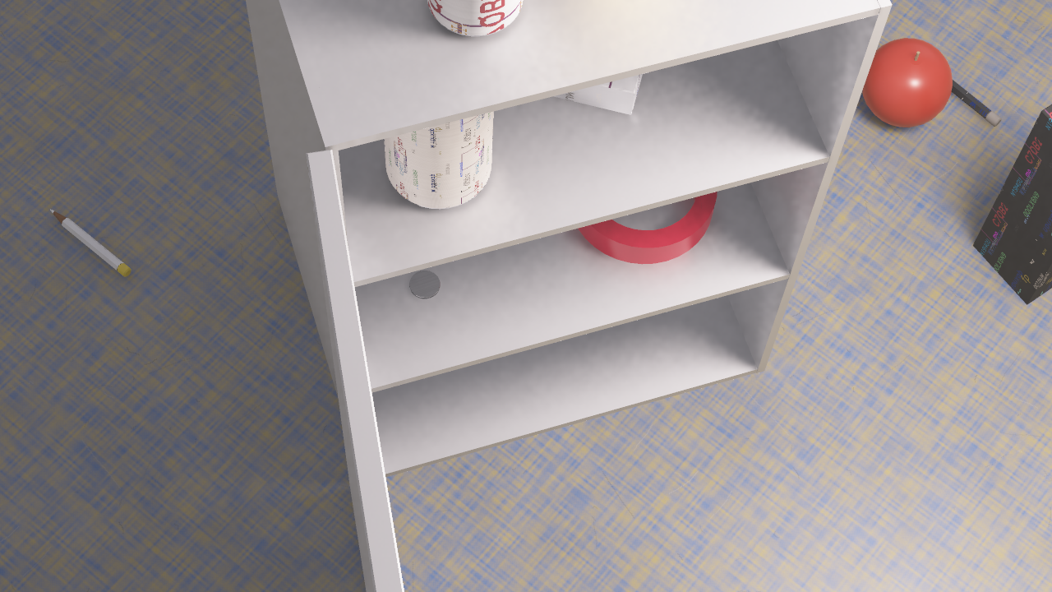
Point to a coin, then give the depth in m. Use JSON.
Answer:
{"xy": [424, 284], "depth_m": 1.333}

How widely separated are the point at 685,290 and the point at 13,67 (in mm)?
632

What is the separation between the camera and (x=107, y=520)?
1.424 metres

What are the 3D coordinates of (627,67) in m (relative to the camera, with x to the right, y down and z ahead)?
(0.055, -0.124, 1.039)

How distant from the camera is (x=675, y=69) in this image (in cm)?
123.2

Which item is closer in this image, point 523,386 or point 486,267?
point 486,267

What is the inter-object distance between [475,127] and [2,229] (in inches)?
22.87

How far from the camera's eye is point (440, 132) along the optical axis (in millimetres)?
1095

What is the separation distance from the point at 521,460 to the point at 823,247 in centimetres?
31.1

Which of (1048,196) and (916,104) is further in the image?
(916,104)

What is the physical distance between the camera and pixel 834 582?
142.2 centimetres

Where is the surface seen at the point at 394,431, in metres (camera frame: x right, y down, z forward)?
(-0.101, 0.103, 1.458)

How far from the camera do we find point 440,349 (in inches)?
51.69

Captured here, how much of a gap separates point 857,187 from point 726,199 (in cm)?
24.1

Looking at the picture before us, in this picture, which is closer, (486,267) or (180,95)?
(486,267)

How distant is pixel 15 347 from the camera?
1486 mm

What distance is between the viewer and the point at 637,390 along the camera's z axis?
1480 millimetres

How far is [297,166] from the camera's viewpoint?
48.94 inches
